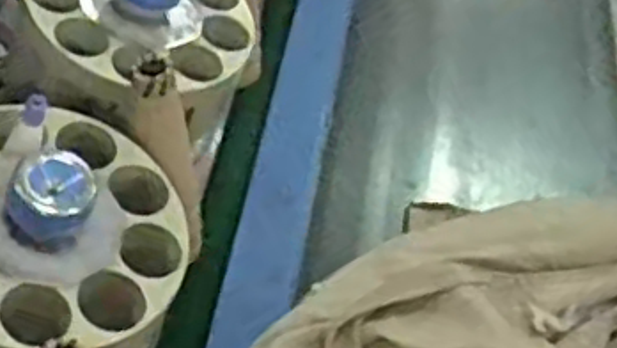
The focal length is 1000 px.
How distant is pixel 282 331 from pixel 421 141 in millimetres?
1159

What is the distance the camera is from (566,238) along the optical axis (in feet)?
3.28

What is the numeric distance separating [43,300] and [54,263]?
1.30 inches

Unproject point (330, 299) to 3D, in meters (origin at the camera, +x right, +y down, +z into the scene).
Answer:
(0.019, 0.112, 0.916)

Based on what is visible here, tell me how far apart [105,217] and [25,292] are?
0.325ft

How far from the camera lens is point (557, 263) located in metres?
0.99

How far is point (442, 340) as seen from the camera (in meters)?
0.90

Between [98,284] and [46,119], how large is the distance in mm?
171

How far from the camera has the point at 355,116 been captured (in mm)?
1948

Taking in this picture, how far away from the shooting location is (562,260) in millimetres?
994

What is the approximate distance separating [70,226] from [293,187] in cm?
94.5

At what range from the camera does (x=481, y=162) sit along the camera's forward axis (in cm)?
208.5

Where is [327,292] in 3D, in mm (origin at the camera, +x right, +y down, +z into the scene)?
(16, 107, 924)

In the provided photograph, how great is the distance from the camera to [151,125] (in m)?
0.94

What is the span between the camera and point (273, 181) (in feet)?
5.50

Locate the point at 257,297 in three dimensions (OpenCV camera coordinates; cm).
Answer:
(-7.4, 17.8, 145.9)

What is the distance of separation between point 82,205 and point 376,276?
0.968 ft

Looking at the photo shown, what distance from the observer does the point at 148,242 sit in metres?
0.87

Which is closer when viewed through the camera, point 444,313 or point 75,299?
point 75,299
